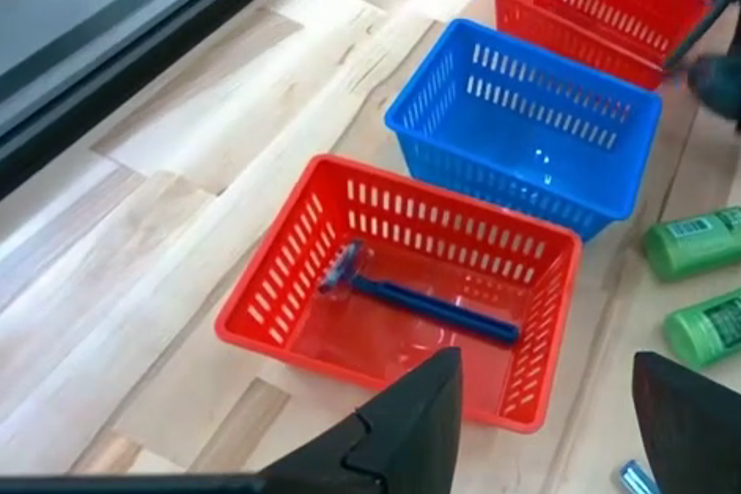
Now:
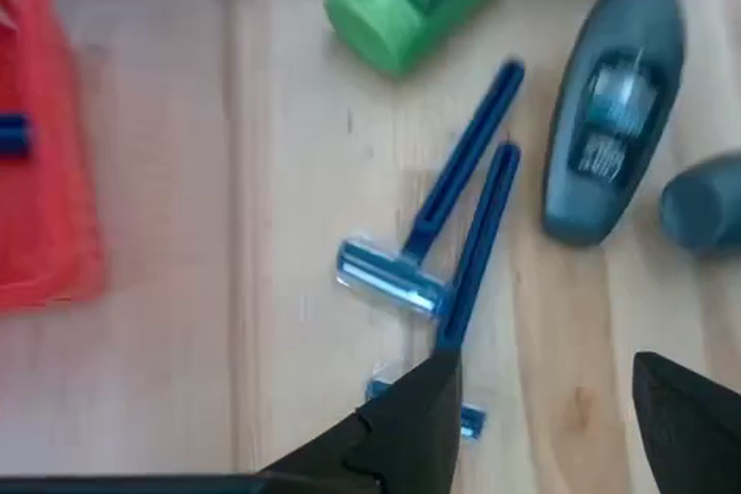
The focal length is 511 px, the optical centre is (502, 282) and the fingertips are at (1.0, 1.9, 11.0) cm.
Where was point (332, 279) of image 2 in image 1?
[615, 477]
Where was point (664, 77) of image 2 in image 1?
out of view
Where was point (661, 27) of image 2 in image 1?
out of view
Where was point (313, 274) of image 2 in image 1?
[602, 461]
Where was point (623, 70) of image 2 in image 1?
out of view
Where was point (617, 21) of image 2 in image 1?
out of view
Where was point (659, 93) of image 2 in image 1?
out of view
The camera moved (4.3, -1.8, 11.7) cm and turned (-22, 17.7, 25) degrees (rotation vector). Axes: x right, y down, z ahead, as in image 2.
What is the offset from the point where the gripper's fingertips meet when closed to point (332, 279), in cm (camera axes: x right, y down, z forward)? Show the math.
Same point in image 1: (615, 477)
Lens distortion: small
Without the rotation = (615, 477) rotated by (22, -17.7, -25) degrees = (481, 247)
Parallax in x = 481 − 332 = 149 px
Pixels from centre = 481 − 502 = -21 px
Depth = (focal length × move right − pixels from centre × move ahead) ÷ parallax = (511 × 4.3 − (-21) × 11.7) ÷ 149 = (2197.3 − (-245.7)) ÷ 149 = 2443 ÷ 149 = 16.4 cm
Right of the camera = (x − centre x) × depth ÷ focal length = (332 − 502) × 16.4 ÷ 511 = -5.5 cm
Down from the camera = (y − centre y) × depth ÷ focal length = (279 − 282) × 16.4 ÷ 511 = -0.1 cm
From the fingertips = (right, down, depth) − fingertips = (-5.5, -0.1, 16.4) − (1.0, 1.9, 11.0) = (-6.5, -2.0, 5.4) cm
Between the fingers? no
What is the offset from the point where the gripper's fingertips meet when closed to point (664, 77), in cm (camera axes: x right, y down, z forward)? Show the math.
Same point in image 1: out of view, so can't triangulate
Estimated depth ≈ 19.7 cm
Right of the camera = (x − centre x) × depth ÷ focal length = (664 − 502) × 19.7 ÷ 511 = 6.2 cm
Down from the camera = (y − centre y) × depth ÷ focal length = (77 − 282) × 19.7 ÷ 511 = -7.9 cm
From the fingertips = (right, down, depth) − fingertips = (6.2, -7.9, 19.7) − (1.0, 1.9, 11.0) = (5.2, -9.8, 8.7) cm
Between the fingers? no
